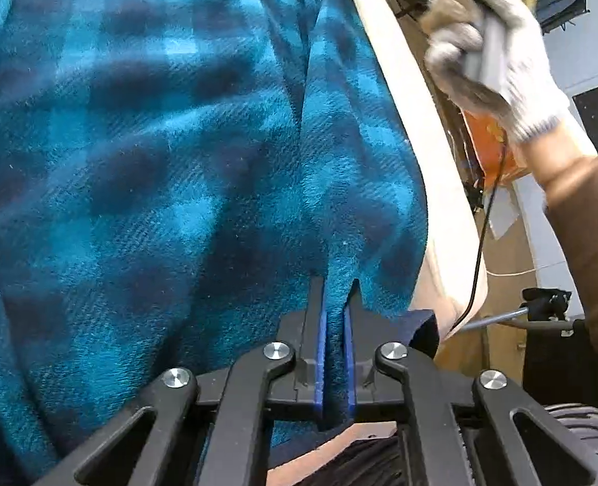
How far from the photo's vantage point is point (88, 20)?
11.8 cm

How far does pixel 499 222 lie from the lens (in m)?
1.924

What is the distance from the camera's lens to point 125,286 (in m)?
0.122

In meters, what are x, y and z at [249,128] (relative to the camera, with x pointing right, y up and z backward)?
(-0.028, 0.063, -0.170)

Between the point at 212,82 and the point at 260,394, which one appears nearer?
the point at 260,394

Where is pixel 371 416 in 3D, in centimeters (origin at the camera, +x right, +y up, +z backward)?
(1.7, -4.4, -7.2)

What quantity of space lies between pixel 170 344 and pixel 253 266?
5.8cm

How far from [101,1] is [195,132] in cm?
11.0

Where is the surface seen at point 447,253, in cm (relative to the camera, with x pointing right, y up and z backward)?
(18.0, -1.5, -36.1)

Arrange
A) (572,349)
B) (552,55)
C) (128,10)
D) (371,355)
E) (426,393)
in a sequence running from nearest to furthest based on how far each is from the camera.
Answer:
(426,393), (371,355), (128,10), (572,349), (552,55)

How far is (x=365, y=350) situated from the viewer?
0.286ft

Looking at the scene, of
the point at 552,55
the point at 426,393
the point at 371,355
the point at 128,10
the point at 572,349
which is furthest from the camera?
the point at 552,55

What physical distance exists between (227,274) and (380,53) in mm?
367

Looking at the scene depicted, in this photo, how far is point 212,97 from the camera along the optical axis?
0.161 m

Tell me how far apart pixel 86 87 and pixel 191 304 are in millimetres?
116

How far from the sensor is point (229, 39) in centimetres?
17.0

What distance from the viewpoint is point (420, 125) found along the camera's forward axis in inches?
15.69

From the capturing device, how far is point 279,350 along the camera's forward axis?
0.280 feet

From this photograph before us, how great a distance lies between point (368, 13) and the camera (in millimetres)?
379

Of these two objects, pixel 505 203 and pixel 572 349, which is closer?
pixel 572 349

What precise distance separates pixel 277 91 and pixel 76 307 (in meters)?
0.163

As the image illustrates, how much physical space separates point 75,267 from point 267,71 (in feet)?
0.517

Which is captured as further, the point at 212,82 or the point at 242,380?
the point at 212,82
